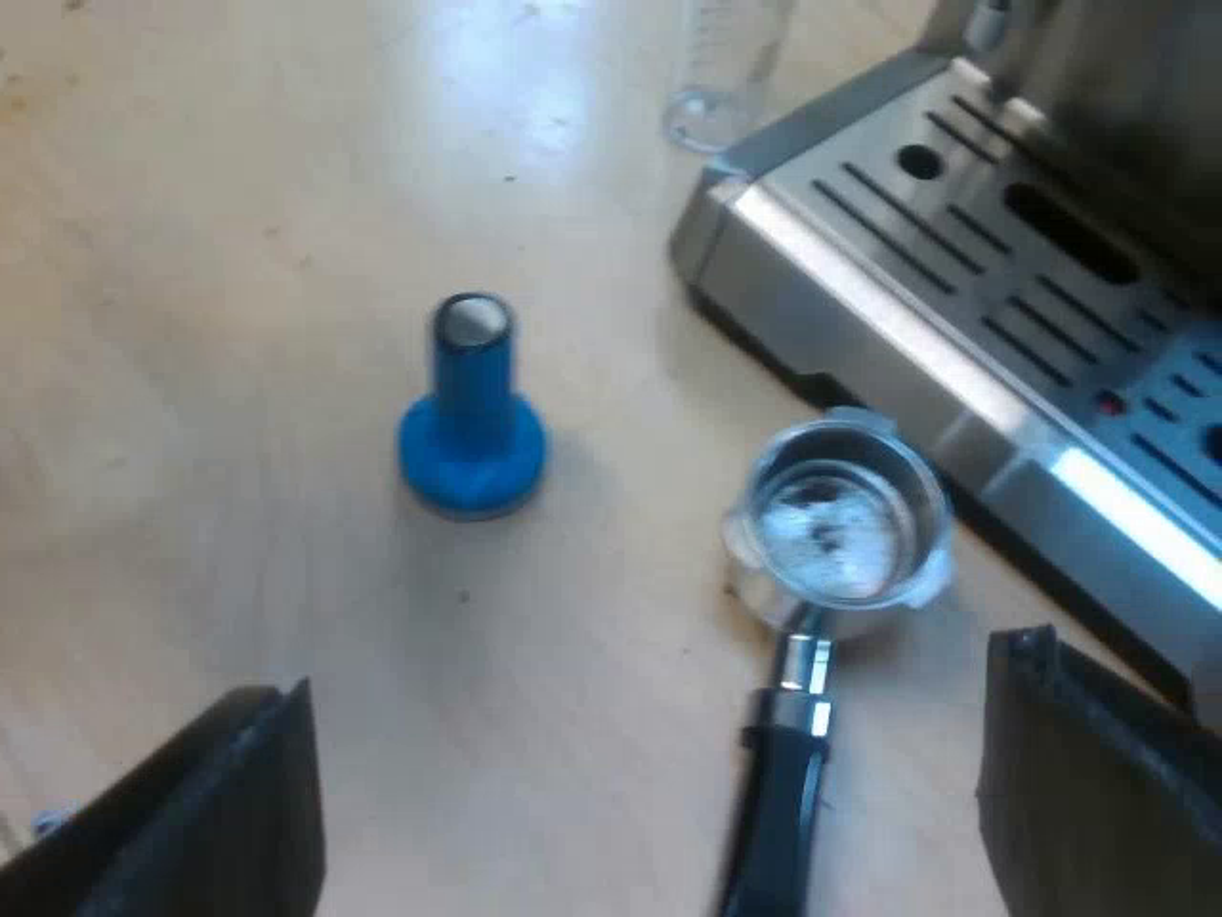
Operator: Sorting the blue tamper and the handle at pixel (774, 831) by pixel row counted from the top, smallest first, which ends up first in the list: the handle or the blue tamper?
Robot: the blue tamper
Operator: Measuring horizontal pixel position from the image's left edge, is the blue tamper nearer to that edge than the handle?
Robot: yes
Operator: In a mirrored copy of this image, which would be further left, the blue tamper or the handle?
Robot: the handle
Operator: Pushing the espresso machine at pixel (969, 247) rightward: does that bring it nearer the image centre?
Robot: no
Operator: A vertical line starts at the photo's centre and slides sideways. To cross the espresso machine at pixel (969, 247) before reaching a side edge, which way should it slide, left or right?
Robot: right
